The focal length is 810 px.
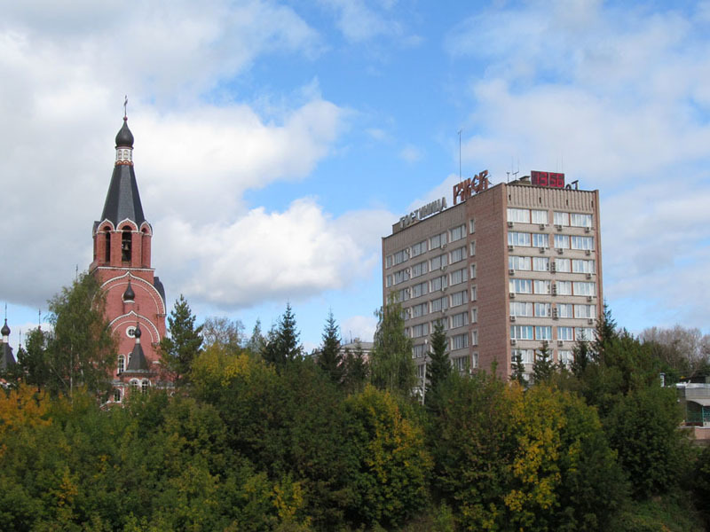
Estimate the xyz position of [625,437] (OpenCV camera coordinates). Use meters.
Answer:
(17.22, 10.95, 51.74)

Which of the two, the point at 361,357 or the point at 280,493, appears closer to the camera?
the point at 280,493

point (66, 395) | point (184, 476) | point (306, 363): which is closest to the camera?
point (184, 476)

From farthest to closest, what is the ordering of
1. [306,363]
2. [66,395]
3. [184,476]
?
[66,395], [306,363], [184,476]

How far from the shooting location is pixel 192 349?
6765cm

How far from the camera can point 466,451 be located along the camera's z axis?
48.1 meters

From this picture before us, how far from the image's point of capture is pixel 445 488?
48.9 metres

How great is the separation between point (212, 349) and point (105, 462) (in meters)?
16.8

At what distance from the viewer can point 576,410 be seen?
164 feet

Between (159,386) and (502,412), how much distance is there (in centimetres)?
3317

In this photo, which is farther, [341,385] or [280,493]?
[341,385]

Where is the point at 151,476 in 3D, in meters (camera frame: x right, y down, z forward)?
(-10.93, 11.31, 43.62)

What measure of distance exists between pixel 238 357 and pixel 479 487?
62.7 feet

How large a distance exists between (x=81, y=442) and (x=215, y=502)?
25.7 ft

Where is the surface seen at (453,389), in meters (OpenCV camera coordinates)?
(6.48, 8.19, 53.67)

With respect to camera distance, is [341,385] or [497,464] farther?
[341,385]

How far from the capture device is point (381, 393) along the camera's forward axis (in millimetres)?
51558

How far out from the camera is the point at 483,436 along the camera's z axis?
160 ft

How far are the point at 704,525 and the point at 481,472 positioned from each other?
15.9 metres

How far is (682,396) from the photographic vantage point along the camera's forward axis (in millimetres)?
74683

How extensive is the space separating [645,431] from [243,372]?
85.9 feet

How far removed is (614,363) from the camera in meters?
57.5

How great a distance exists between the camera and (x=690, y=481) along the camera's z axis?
53.7m
